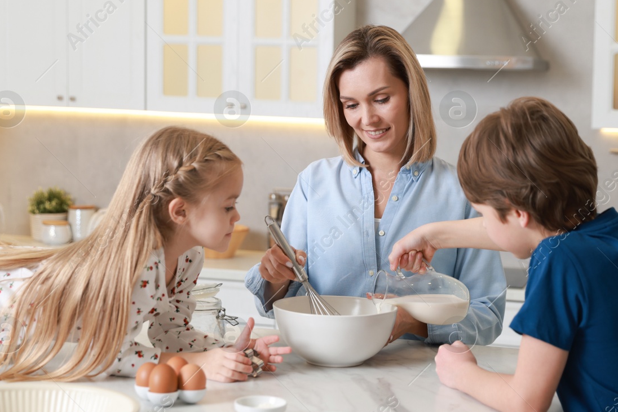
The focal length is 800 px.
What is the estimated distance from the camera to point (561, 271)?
3.58ft

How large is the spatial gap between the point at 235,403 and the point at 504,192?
483 millimetres

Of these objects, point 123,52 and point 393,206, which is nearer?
point 393,206

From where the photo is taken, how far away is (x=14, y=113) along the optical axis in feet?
12.1

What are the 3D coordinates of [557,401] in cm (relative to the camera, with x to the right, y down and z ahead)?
(39, 30, 123)

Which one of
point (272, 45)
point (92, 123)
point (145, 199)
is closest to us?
point (145, 199)

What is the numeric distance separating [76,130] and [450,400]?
2825mm

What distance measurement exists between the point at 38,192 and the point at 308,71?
54.5 inches

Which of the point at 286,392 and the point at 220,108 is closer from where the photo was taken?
the point at 286,392

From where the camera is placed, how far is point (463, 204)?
1.70 metres

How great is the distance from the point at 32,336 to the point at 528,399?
0.74 m

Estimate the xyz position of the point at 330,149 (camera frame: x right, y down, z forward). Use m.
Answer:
(0.09, -0.23, 3.32)

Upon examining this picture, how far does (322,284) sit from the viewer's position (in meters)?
1.72

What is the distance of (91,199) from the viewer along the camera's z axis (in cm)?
366

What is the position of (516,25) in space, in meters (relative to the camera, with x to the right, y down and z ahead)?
(0.76, -0.66, 2.92)

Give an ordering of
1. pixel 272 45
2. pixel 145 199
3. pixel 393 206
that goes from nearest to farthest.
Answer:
pixel 145 199, pixel 393 206, pixel 272 45

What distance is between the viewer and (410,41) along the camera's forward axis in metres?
2.92

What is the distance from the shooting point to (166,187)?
1.34 meters

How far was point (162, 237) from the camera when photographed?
1.36 metres

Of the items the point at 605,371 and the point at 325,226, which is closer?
the point at 605,371

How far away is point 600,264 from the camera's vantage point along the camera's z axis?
3.58ft

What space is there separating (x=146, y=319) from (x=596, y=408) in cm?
73

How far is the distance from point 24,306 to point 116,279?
0.46 ft
